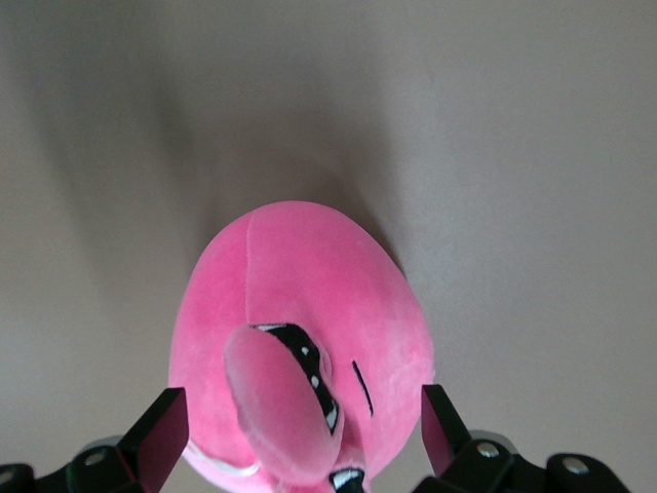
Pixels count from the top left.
Prompt: Distance and direction, both horizontal and vertical, from the gripper's aim to the plush in cm? Use signs: + is right and down.
Response: [-0.1, -1.5]

Prompt: What's the camera depth reading for the plush in cm?
Response: 17.2

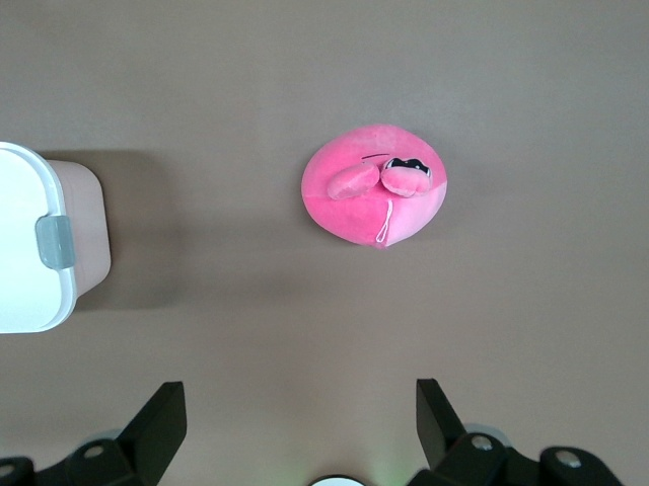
Prompt: Distance and direction, both horizontal and vertical, from the gripper's aim to the plush in cm? Count right and down as positive.
Response: [6.8, -9.6]

Prompt: What's the camera depth reading for the plush in cm?
Response: 43.5

